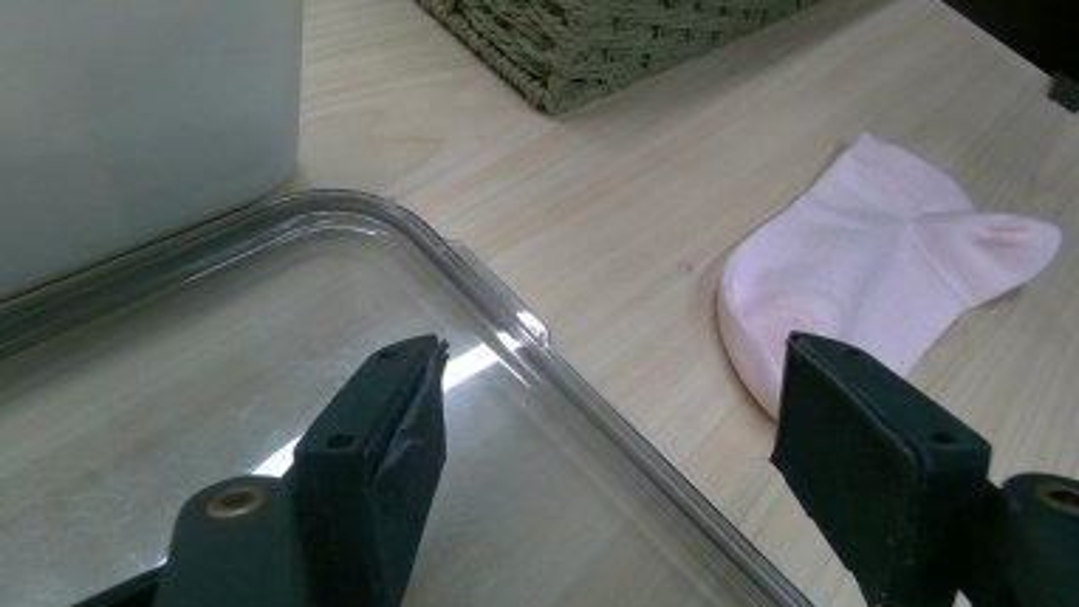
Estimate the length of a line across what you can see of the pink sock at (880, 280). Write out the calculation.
Actual size ≈ 7.7 cm
Edges: (811, 190), (929, 345)
Size in the image = √((929 − 811)² + (345 − 190)²) = 195 px
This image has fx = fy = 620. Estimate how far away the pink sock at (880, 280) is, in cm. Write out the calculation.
Distance = focal length × actual size / size in the image = 620 × 7.7 / 195 = 24.5 cm
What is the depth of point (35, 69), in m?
0.10
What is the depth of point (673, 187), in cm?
23.0
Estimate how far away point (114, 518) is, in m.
0.12
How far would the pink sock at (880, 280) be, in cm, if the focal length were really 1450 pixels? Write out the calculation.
Distance = focal length × actual size / size in the image = 1450 × 7.7 / 195 = 57.3 cm
